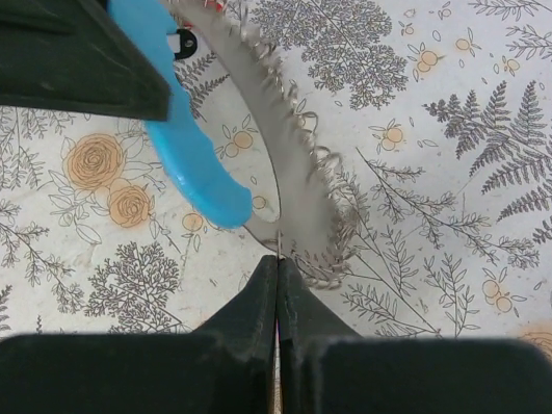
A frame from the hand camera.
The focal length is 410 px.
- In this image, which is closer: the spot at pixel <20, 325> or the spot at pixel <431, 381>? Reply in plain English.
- The spot at pixel <431, 381>.
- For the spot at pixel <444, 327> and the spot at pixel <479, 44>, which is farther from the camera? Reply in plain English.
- It would be the spot at pixel <479, 44>.
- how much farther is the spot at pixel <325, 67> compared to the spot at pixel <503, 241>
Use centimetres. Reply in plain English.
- by 4.1 cm
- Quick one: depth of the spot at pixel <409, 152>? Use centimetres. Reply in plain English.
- I'd estimate 24.7 cm.
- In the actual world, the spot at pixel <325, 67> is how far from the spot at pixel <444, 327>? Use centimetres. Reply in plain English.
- Close to 17.5 cm.
